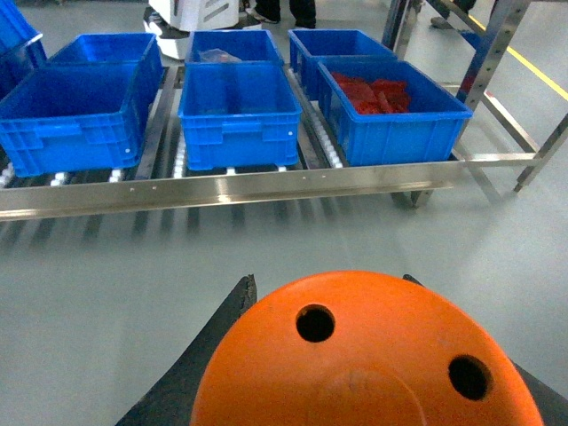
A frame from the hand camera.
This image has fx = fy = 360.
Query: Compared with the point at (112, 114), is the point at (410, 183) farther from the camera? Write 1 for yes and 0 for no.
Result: 1
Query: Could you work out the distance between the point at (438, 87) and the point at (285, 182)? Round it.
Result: approximately 61 cm
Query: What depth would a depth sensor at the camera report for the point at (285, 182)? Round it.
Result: approximately 102 cm
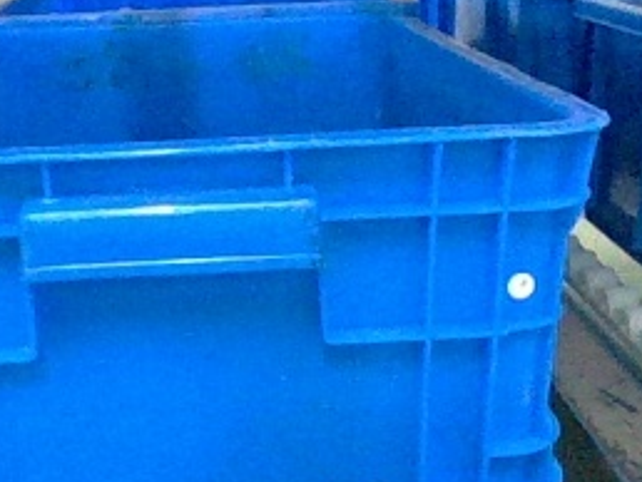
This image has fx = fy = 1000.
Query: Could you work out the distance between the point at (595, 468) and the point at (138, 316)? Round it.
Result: approximately 21 cm
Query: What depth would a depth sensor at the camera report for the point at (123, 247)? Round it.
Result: approximately 34 cm
